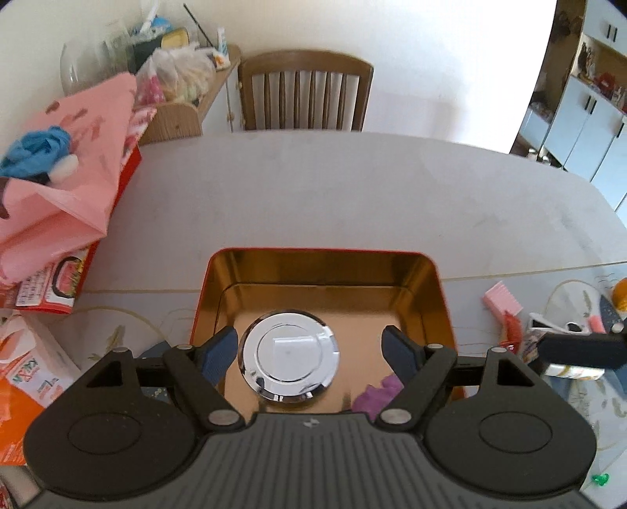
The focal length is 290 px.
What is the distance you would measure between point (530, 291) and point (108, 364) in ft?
1.292

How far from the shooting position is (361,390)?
22.0 cm

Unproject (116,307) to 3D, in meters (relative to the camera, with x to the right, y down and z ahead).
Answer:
(-0.202, 0.048, 0.256)

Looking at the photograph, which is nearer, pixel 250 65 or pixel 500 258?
pixel 500 258

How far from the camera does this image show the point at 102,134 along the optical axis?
0.233 metres

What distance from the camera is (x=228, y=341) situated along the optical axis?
4.82 inches

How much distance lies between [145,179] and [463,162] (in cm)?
52.2

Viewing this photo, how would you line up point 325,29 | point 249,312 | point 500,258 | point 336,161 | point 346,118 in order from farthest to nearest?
point 346,118, point 325,29, point 336,161, point 500,258, point 249,312

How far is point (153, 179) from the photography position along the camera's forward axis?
0.384m

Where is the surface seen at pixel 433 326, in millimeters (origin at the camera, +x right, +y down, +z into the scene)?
(99, 52, 217)

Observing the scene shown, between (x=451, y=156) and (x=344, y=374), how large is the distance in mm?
413

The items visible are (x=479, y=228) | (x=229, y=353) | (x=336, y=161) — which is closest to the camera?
(x=229, y=353)

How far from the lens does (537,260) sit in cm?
31.3

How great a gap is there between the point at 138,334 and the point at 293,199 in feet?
0.777

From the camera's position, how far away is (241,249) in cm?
22.9

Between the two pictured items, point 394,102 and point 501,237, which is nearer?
point 501,237

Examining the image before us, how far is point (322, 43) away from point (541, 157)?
2336mm

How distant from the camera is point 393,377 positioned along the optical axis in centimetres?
19.1

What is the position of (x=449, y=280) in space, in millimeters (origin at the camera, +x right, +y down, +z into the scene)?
(150, 20, 291)

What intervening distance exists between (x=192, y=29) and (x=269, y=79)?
1.075 feet

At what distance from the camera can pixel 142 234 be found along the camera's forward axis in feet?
1.044

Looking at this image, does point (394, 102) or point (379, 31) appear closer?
point (379, 31)

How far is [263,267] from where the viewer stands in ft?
0.810
